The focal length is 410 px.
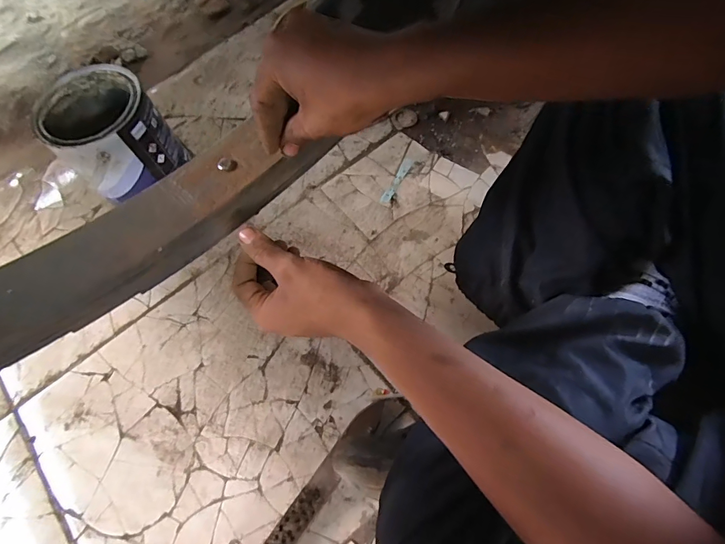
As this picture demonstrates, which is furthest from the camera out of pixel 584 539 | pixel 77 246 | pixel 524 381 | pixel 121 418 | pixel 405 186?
pixel 405 186

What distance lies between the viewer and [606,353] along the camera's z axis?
370 millimetres

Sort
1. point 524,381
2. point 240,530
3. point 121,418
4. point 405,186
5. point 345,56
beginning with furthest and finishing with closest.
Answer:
point 405,186 > point 121,418 > point 240,530 > point 524,381 > point 345,56

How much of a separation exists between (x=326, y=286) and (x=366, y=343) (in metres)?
0.051

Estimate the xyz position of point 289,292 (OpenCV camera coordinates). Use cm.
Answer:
(-5.5, 1.5, 30.7)

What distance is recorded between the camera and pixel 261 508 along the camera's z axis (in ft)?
1.550

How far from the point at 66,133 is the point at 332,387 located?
0.528 meters

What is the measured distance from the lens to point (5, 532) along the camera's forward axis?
468mm

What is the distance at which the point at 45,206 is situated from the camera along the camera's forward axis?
65.1cm

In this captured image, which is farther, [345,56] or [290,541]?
[290,541]

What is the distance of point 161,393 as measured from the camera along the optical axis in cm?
53.5

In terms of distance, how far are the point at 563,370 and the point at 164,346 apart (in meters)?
0.492

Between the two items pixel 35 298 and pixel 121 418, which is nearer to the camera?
pixel 35 298

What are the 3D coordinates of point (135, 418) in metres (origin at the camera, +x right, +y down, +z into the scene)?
(-0.290, 0.187, 0.523)

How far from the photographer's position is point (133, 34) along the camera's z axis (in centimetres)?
80.2

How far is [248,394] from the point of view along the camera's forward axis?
52.8cm

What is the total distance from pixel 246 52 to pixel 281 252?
1.995 feet

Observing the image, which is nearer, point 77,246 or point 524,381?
point 77,246

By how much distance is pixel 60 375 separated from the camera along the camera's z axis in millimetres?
550

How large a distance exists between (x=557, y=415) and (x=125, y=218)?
362 millimetres

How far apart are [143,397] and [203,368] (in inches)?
3.24

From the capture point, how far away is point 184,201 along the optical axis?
1.148ft

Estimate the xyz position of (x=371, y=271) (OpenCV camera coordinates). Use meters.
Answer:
(0.013, -0.001, 0.584)
